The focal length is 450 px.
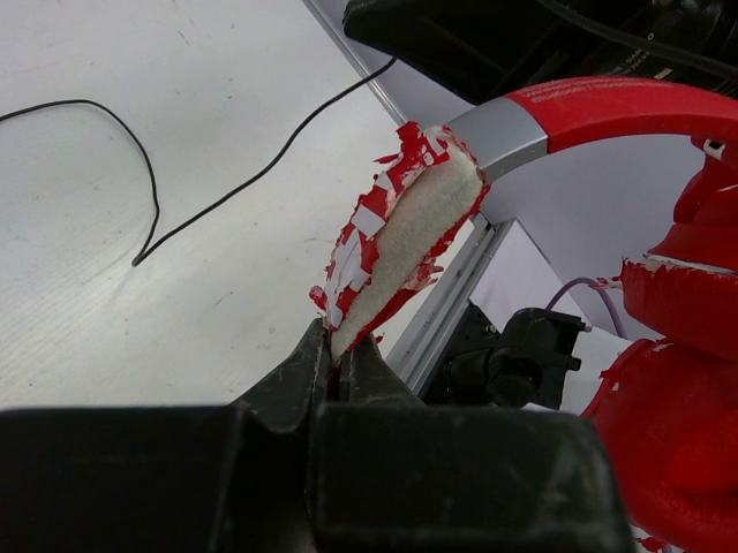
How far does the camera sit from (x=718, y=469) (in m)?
0.15

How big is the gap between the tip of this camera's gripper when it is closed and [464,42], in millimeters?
148

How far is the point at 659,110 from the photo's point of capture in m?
0.09

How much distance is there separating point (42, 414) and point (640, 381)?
6.82 inches

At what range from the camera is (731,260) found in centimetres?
12.2

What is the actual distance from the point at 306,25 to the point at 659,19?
452mm

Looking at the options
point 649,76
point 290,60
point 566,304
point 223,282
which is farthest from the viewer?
point 566,304

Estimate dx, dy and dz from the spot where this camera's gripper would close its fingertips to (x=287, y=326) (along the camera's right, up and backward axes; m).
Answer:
(-0.061, -0.025, -0.262)

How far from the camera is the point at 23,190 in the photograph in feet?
1.04

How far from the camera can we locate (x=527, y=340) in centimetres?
40.8

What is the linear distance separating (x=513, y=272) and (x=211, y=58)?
1.520ft

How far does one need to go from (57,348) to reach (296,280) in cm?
19.9

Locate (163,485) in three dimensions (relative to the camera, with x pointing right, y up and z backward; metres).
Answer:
(-0.014, -0.014, -0.031)

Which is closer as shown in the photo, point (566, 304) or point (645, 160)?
point (645, 160)

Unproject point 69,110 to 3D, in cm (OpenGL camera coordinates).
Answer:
(-22.9, 13.5, -35.2)

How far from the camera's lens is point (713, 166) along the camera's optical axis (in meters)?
0.13

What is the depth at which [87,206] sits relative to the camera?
1.115 ft

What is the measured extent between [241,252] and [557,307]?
1.636 feet

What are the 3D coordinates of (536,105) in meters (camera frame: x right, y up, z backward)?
(0.037, 0.037, -0.095)

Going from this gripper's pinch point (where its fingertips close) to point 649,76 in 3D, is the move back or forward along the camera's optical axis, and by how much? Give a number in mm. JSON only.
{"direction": "forward", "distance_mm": 56}

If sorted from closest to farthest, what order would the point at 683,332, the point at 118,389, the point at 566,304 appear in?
the point at 683,332 < the point at 118,389 < the point at 566,304

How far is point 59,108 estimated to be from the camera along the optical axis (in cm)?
34.8

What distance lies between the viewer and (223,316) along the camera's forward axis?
37.9 centimetres

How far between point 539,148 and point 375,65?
0.58 m

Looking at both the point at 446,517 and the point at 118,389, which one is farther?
the point at 118,389

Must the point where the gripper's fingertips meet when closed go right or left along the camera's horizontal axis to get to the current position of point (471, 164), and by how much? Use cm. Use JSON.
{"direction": "right", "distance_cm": 2.8}

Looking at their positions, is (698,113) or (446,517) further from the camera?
(698,113)
